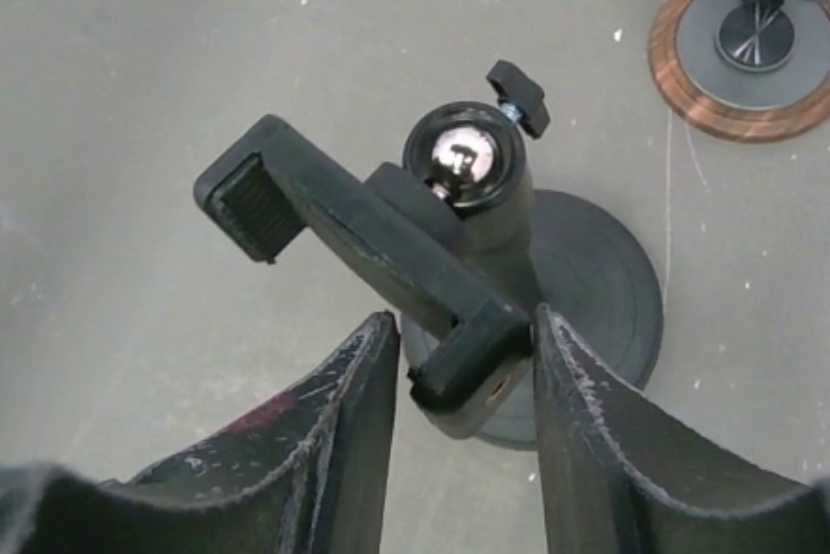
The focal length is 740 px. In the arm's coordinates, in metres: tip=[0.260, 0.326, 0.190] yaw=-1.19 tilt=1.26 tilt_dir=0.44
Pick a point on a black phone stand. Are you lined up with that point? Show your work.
Black phone stand: pixel (447, 194)
Spot straight below the gripper: (465, 327)
Gap right in the image ≈ -0.003 m
Gap up in the image ≈ 0.028 m
Image right, in the arm's axes = (cos(yaw), sin(yaw)) = (cos(-1.19), sin(-1.19)) = (0.372, -0.928)
Image up, in the arm's axes = (-sin(yaw), cos(yaw)) = (0.928, 0.372)
Move = gap right * image right + gap up * image up = -0.003 * (0.372, -0.928) + 0.028 * (0.928, 0.372) = (0.025, 0.013) m
Target = tip + move = (0.260, 0.326) + (0.025, 0.013) = (0.285, 0.339) m
Length of the move = sqrt(0.025^2 + 0.013^2) = 0.028 m
Lined up (within 0.02 m)? 0.028 >= 0.02, so no
